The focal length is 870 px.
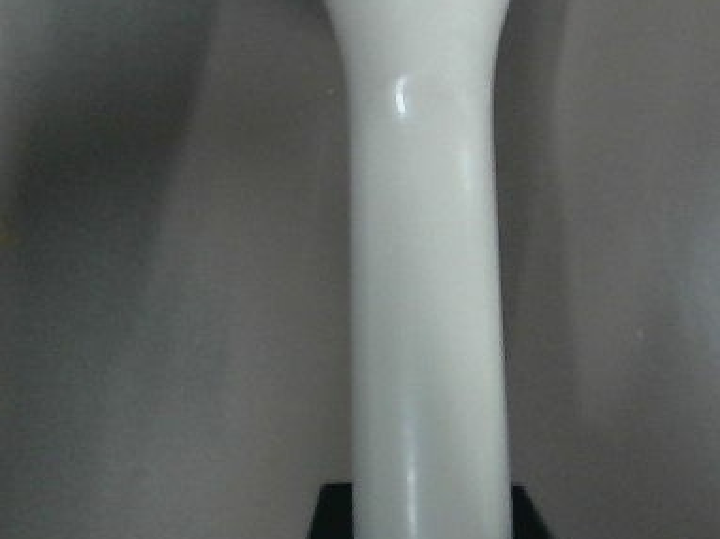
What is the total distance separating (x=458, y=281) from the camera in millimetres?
136

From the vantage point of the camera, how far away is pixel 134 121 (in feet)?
0.638

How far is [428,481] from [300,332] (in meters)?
0.077

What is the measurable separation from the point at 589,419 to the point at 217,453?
8.9cm

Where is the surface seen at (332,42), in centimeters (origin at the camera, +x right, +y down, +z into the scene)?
(-0.6, -5.1, 19.2)

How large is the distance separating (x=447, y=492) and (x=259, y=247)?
0.280ft

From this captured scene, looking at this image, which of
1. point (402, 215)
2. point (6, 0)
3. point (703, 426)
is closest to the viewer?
point (402, 215)

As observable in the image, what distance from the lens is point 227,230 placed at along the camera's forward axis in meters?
0.200

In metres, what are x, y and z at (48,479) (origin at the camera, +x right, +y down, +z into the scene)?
(-0.074, 0.050, 0.210)

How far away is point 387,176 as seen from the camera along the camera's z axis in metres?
0.137

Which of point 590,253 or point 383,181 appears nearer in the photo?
point 383,181

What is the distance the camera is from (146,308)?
0.203m

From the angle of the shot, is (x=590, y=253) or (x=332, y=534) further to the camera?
(x=590, y=253)

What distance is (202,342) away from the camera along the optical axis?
0.672 ft

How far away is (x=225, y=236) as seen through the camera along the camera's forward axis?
0.200m

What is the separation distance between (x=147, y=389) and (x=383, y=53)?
10.7 cm

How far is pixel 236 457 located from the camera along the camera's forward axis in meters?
0.210

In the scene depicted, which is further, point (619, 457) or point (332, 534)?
point (619, 457)

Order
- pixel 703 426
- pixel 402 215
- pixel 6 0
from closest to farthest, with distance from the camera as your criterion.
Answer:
pixel 402 215 < pixel 6 0 < pixel 703 426

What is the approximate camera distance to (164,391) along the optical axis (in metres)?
0.207

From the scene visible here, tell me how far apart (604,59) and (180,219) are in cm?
10.2

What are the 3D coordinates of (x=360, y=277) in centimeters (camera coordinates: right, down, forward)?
(0.0, 0.1, 14.0)

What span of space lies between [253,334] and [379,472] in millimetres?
76
